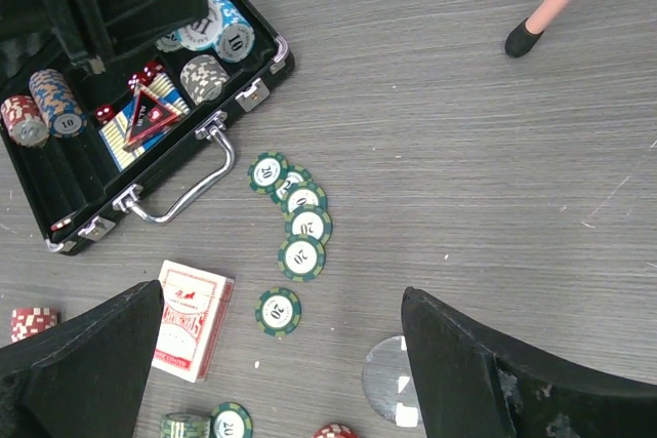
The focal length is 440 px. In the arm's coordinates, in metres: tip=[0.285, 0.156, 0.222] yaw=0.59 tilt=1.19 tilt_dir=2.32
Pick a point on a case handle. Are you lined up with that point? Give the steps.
Case handle: at (210, 130)
Spot straight below the gripper: (382, 339)
Offset right in the image: about -0.135 m
Offset up in the image: about 0.183 m
Image right, in the arm's axes = (cos(yaw), sin(yaw)) = (cos(0.59), sin(0.59)) = (0.831, 0.556)
Image up, in the arm's axes = (-sin(yaw), cos(yaw)) = (-0.556, 0.831)
Move = offset right * image right + offset up * image up = -0.135 * (0.831, 0.556) + 0.183 * (-0.556, 0.831) = (-0.214, 0.077) m
Target = tip + move = (0.285, 0.156) + (-0.214, 0.077) = (0.071, 0.233) m
Distance to move = sqrt((-0.214)^2 + 0.077^2) = 0.227 m
Lined up (within 0.02 m)? 0.227 >= 0.02, so no
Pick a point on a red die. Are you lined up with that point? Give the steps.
Red die: at (105, 113)
Spot straight below the gripper: (382, 339)
Offset right in the image: about -0.261 m
Offset up in the image: about 0.230 m
Image right, in the arm's axes = (cos(yaw), sin(yaw)) = (cos(0.59), sin(0.59)) = (0.831, 0.556)
Image up, in the arm's axes = (-sin(yaw), cos(yaw)) = (-0.556, 0.831)
Move = offset right * image right + offset up * image up = -0.261 * (0.831, 0.556) + 0.230 * (-0.556, 0.831) = (-0.345, 0.046) m
Target = tip + move = (0.285, 0.156) + (-0.345, 0.046) = (-0.060, 0.202) m
Distance to move = sqrt((-0.345)^2 + 0.046^2) = 0.348 m
Lined up (within 0.02 m)? 0.348 >= 0.02, so no
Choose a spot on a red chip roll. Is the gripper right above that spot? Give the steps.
Red chip roll: at (27, 128)
Spot straight below the gripper: (382, 339)
Offset right in the image: about -0.356 m
Offset up in the image: about 0.226 m
Image right, in the arm's axes = (cos(yaw), sin(yaw)) = (cos(0.59), sin(0.59)) = (0.831, 0.556)
Image up, in the arm's axes = (-sin(yaw), cos(yaw)) = (-0.556, 0.831)
Move = offset right * image right + offset up * image up = -0.356 * (0.831, 0.556) + 0.226 * (-0.556, 0.831) = (-0.421, -0.010) m
Target = tip + move = (0.285, 0.156) + (-0.421, -0.010) = (-0.136, 0.146) m
Distance to move = sqrt((-0.421)^2 + (-0.010)^2) = 0.421 m
Lined up (within 0.02 m)? 0.421 >= 0.02, so no
